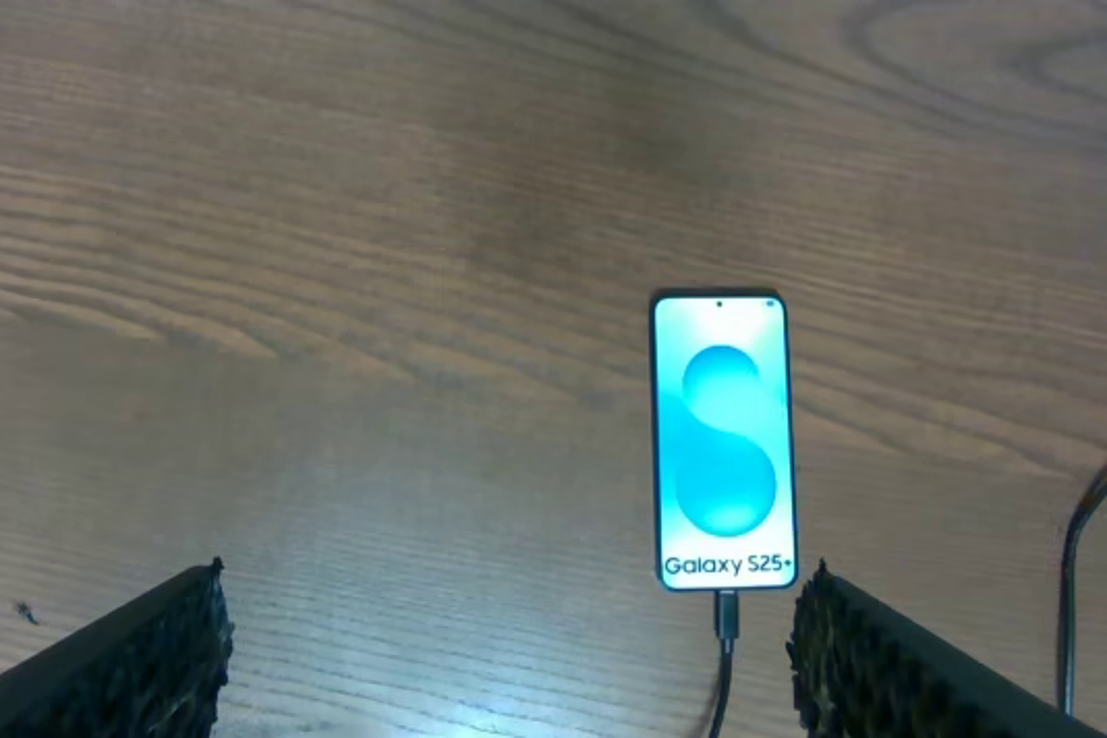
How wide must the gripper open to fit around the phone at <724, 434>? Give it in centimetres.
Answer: 7.7 cm.
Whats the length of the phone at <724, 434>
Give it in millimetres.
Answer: 159 mm.
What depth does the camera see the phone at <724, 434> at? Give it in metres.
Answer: 0.361 m.
